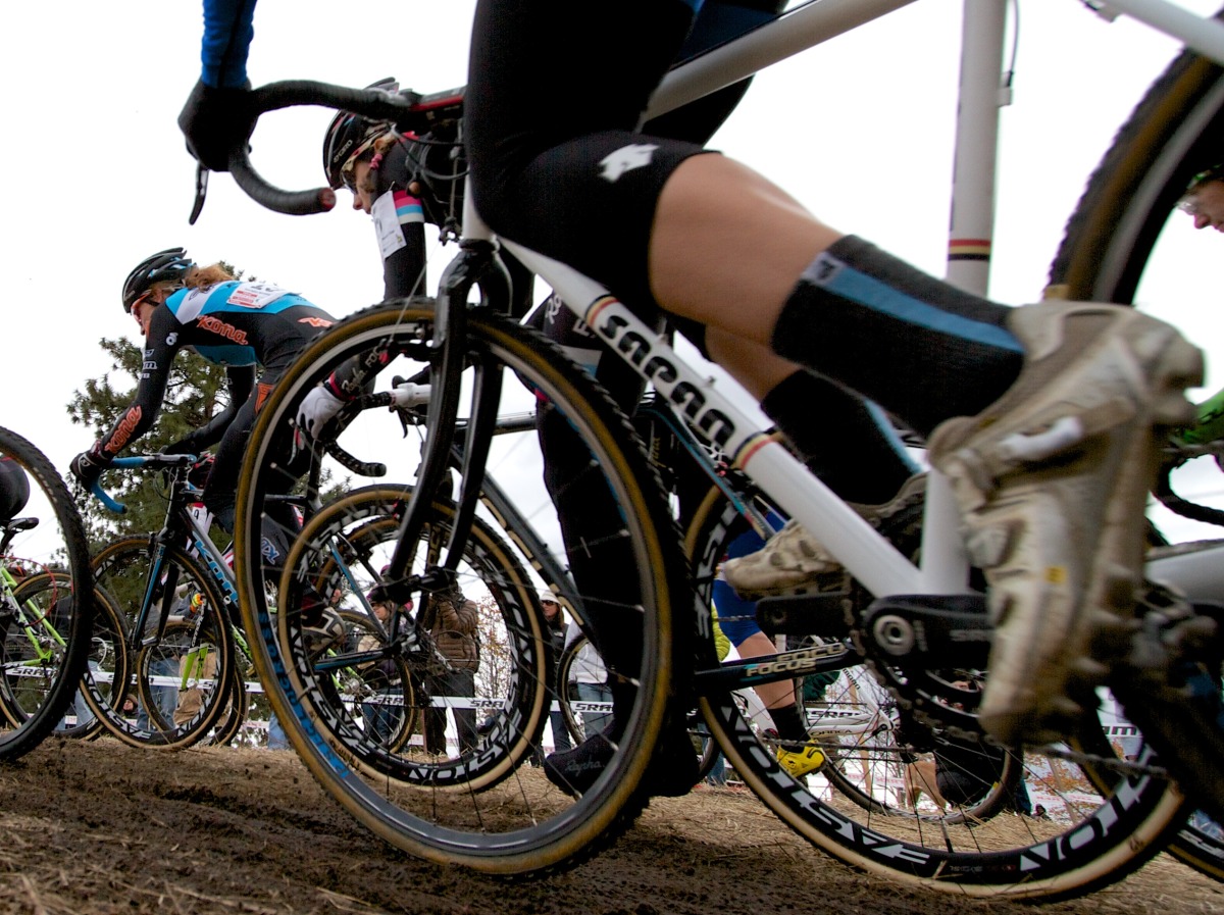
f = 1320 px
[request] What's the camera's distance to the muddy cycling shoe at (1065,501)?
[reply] Roughly 0.816 m
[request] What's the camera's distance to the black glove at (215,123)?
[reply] Roughly 1.260 m
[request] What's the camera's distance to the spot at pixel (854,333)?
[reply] Roughly 0.908 m
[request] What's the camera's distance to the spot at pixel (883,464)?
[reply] Roughly 1.129 m
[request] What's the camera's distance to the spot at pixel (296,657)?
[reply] Roughly 1.419 m
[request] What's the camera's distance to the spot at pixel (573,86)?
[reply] Roughly 1.074 m
